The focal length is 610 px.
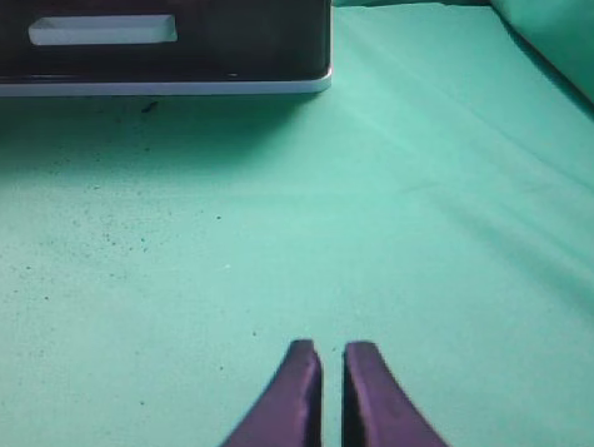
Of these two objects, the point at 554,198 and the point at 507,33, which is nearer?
the point at 554,198

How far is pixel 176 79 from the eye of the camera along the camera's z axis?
48.6 centimetres

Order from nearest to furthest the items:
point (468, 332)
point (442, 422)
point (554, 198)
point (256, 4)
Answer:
point (442, 422) → point (468, 332) → point (554, 198) → point (256, 4)

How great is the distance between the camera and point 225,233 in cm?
35.3

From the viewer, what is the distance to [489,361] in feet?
0.898

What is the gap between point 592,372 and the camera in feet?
0.873

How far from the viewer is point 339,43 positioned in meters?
0.554

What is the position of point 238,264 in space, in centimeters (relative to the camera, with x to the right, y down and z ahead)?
(-3.1, 2.2, 33.2)

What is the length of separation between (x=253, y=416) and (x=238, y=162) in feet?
1.086

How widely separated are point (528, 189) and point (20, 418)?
0.963 feet

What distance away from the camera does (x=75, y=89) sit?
49.6 cm

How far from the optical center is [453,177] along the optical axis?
0.384 m

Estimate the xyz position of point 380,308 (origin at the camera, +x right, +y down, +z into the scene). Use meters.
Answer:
(0.041, 0.042, 0.301)

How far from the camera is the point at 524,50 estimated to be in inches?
20.56

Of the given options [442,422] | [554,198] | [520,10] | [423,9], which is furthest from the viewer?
[423,9]

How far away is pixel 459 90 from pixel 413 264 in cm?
20.5

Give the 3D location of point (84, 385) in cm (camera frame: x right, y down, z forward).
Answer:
(-9.2, 7.0, 27.9)

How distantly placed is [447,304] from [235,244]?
12.0 centimetres

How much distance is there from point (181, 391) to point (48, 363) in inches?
2.58

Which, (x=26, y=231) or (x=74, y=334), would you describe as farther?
(x=26, y=231)

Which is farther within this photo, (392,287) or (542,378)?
(392,287)

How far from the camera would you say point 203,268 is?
332 millimetres

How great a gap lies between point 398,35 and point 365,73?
8.3cm
